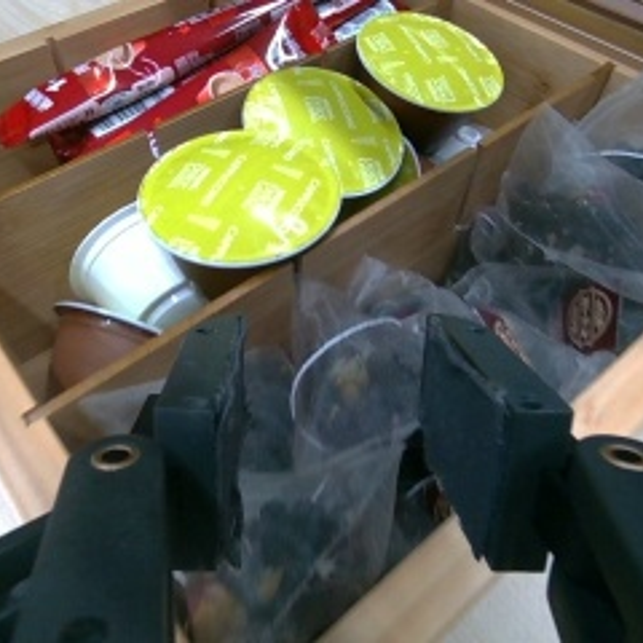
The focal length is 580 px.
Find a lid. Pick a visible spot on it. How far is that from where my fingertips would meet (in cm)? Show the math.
Where the fingertips would meet: pixel (329, 354), depth ≈ 11.2 cm
Lid: pixel (239, 194), depth ≈ 14.9 cm
Forward = object depth − fingertip depth = 14.9 − 11.2 = 3.7 cm
Right of the fingertips ≈ -2.0 cm
Down from the fingertips ≈ -3.9 cm
Straight-line distance = √(forward² + right² + down²) = √(3.7² + (-2.0)² + (-3.9)²) = 5.7 cm
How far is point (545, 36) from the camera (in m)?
0.206
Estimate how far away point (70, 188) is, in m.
0.171
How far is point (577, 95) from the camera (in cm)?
18.9
